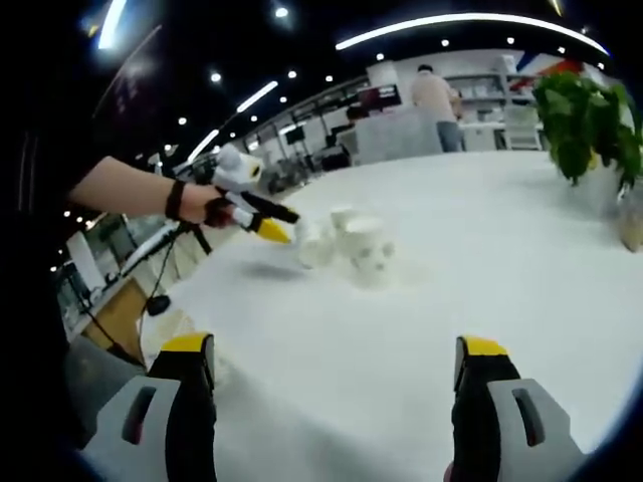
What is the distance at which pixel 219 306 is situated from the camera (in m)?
0.351

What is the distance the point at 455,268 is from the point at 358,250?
5.30 inches

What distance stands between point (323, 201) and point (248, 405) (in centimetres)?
63.7

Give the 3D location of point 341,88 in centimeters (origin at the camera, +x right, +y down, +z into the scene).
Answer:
(22.6, -390.6, 429.5)

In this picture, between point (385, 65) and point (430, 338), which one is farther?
point (385, 65)

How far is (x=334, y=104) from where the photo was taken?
4537 millimetres

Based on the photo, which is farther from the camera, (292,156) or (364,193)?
(292,156)

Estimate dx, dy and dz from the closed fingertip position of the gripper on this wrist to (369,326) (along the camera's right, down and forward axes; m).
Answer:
(0.030, 0.036, 0.095)

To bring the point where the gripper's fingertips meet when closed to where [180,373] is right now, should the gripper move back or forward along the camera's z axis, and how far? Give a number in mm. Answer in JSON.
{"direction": "back", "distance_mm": 71}

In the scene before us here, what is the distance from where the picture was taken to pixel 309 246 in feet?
1.146

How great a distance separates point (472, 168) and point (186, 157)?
22.362 ft

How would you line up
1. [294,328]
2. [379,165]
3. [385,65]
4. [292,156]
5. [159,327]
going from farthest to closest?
1. [292,156]
2. [385,65]
3. [379,165]
4. [294,328]
5. [159,327]

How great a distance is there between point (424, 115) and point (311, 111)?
15.834 feet

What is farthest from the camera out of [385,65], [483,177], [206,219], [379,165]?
[385,65]

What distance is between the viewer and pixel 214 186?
1.086 ft

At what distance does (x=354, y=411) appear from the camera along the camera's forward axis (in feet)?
0.464

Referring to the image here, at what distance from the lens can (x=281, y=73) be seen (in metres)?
3.370

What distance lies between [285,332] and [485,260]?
0.930 ft

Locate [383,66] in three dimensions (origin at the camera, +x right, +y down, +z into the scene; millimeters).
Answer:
(1171, -4079, 3503)

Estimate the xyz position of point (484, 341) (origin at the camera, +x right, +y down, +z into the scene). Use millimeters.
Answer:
(80, 51, 82)

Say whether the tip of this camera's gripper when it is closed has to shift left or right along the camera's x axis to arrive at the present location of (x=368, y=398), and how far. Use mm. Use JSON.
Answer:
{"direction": "right", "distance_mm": 20}

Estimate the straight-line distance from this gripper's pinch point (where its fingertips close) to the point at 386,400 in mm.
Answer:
86

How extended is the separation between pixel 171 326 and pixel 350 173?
3.291 feet

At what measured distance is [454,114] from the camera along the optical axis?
5.377ft

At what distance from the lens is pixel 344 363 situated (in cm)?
19.1

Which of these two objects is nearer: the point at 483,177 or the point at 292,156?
the point at 483,177

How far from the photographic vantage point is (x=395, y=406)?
134 mm
